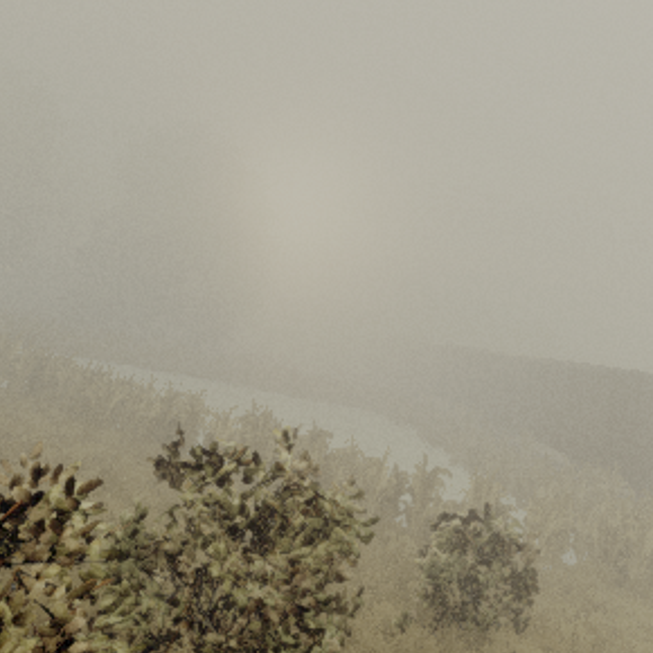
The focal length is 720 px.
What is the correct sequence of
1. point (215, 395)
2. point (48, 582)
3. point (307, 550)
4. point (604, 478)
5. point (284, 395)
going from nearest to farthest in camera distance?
point (48, 582) → point (307, 550) → point (604, 478) → point (215, 395) → point (284, 395)

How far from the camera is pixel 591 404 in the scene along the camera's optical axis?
2866cm

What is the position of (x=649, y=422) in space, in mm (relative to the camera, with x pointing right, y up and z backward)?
(12587, -3619, -27410)

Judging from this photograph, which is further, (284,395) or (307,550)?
(284,395)

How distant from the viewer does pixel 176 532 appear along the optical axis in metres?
7.62

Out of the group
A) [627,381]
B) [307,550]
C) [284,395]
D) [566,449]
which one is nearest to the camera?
[307,550]

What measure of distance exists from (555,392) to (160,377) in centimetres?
2393

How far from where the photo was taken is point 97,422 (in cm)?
2180

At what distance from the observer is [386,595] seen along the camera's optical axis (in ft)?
42.4

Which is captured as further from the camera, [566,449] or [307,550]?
[566,449]

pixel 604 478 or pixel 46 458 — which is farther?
pixel 604 478

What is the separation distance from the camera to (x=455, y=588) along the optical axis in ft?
37.0

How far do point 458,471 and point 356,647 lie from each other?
24.4 m

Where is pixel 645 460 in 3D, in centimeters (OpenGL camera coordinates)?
(1229, -502, -2737)

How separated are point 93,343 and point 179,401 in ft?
75.2
